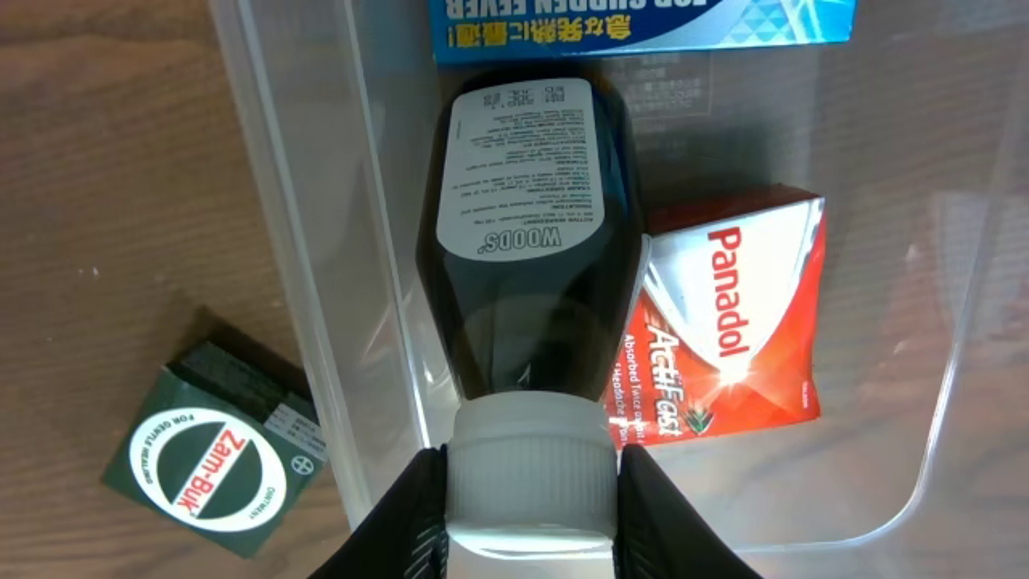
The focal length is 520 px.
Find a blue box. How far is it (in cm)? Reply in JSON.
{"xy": [487, 31], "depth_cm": 12.3}
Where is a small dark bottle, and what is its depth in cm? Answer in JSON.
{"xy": [531, 238], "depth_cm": 9.9}
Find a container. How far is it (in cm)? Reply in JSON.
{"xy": [877, 491], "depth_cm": 20.9}
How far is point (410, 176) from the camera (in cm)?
17.0
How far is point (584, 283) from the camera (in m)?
0.098
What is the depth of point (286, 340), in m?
0.193
